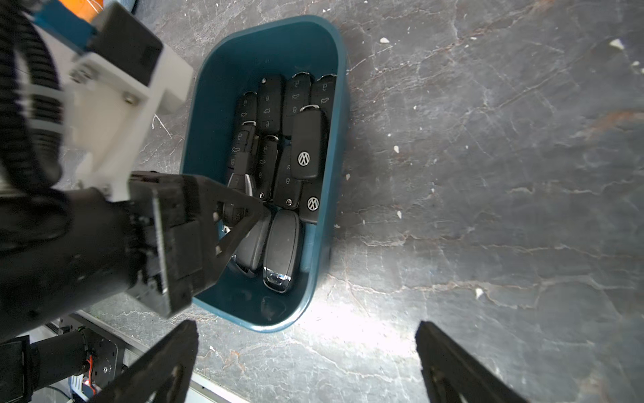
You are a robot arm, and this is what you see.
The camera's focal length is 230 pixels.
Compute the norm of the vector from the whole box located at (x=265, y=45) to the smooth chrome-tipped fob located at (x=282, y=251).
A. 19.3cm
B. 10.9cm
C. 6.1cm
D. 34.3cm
A
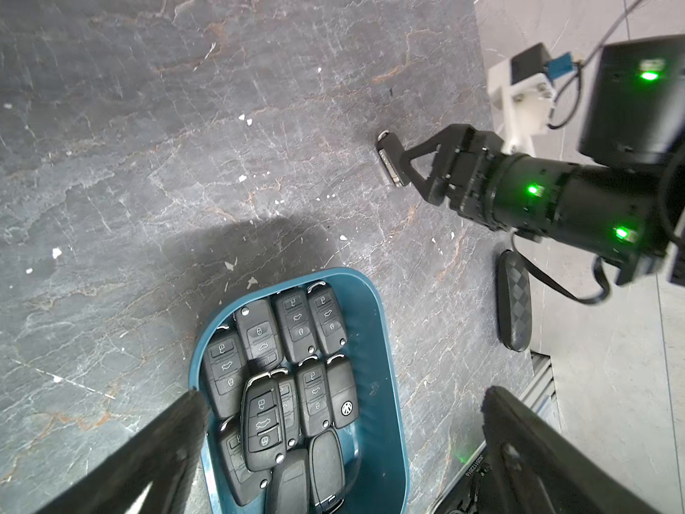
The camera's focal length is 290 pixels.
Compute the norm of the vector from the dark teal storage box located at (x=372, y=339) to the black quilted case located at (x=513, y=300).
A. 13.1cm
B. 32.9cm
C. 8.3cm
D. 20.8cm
B
